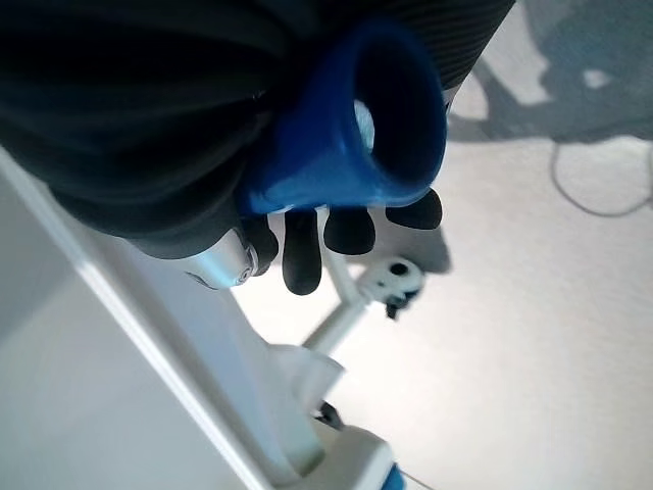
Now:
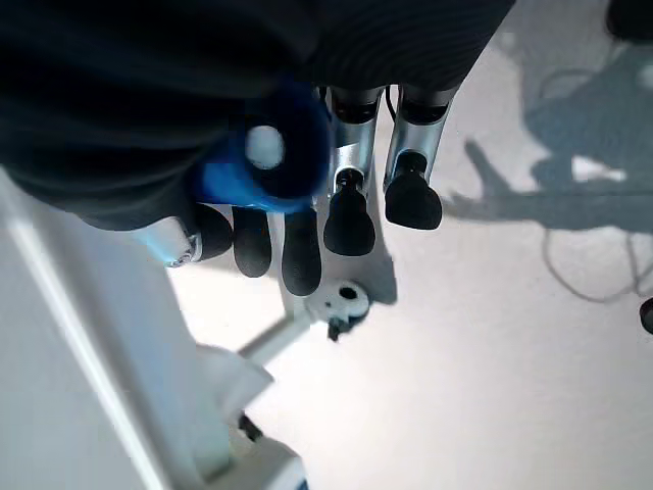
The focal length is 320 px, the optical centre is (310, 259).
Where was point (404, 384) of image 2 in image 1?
[473, 350]
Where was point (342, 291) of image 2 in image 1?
[392, 268]
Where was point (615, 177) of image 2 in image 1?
out of view
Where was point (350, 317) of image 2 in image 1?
[405, 293]
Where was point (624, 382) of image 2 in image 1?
out of view
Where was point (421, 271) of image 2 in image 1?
[472, 233]
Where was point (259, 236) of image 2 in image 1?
moved
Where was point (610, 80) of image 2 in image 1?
out of view
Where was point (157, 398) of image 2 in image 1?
[242, 409]
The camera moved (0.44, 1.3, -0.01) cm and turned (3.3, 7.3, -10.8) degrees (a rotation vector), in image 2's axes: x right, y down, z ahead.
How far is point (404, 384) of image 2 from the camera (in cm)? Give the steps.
Same point in image 1: (473, 350)
Lens distortion: small
Without the rotation = (473, 350) rotated by (-3.3, -7.3, 10.8) degrees = (407, 390)
Shift in y = 390 − 384 = 6 px, too small to triangulate
Depth ≈ 71.1 cm
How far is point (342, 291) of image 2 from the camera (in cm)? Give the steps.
Same point in image 1: (392, 268)
Lens distortion: small
Without the rotation = (392, 268) rotated by (-3.3, -7.3, 10.8) degrees = (345, 297)
Shift in y = 297 − 291 = 6 px, too small to triangulate
Depth ≈ 69.7 cm
